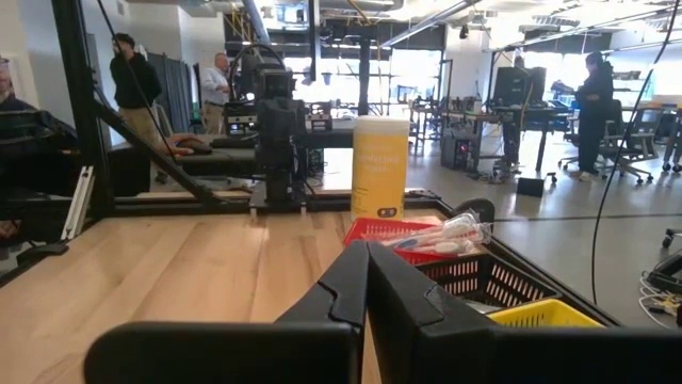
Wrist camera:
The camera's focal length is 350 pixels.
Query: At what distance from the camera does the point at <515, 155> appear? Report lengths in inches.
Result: Its depth is about 167.4in.
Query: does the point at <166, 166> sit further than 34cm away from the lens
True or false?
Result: True.
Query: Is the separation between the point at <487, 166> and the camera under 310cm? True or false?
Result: False.
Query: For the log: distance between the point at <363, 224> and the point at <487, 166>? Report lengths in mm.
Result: Just about 4454mm.
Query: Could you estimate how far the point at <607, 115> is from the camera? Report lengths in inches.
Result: That's 154.1in.
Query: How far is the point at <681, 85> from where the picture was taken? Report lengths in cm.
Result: The camera is 402.8cm from the point at <681, 85>.
